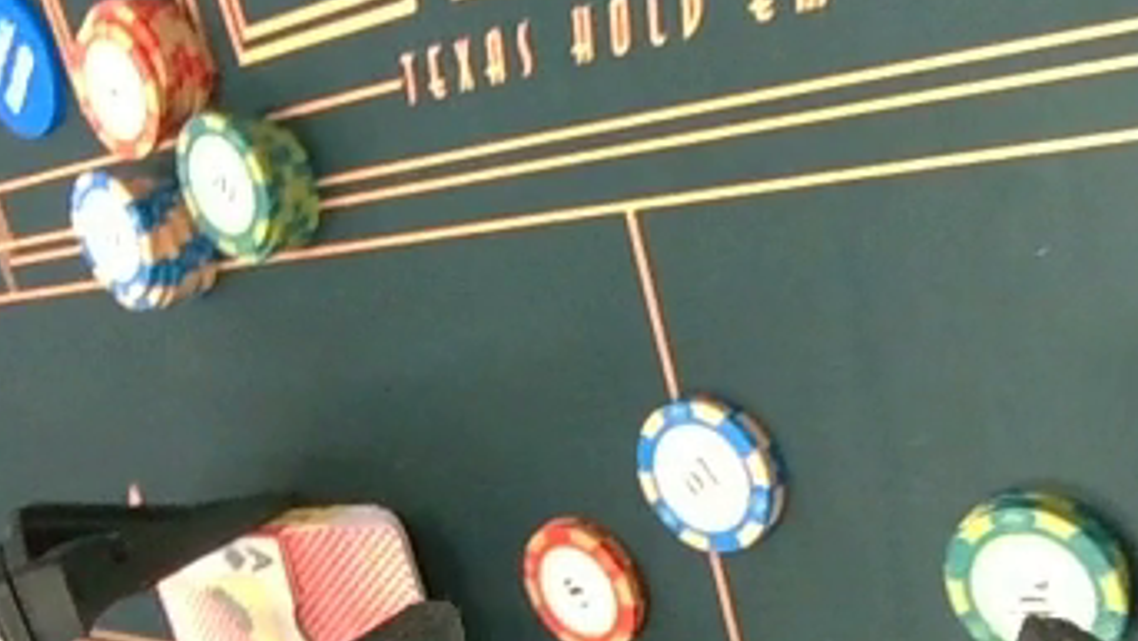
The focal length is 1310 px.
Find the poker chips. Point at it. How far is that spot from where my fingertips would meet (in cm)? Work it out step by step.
Where the fingertips would meet: pixel (736, 632), depth ≈ 14.9 cm
Poker chips: pixel (1036, 576), depth ≈ 27.4 cm
Forward = object depth − fingertip depth = 27.4 − 14.9 = 12.5 cm
Right of the fingertips ≈ 6.0 cm
Down from the fingertips ≈ 0.4 cm
Total distance = √(forward² + right² + down²) = √(12.5² + 6.0² + 0.4²) = 13.9 cm
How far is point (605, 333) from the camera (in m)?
0.331
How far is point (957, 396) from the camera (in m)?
0.279
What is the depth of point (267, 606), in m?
0.417
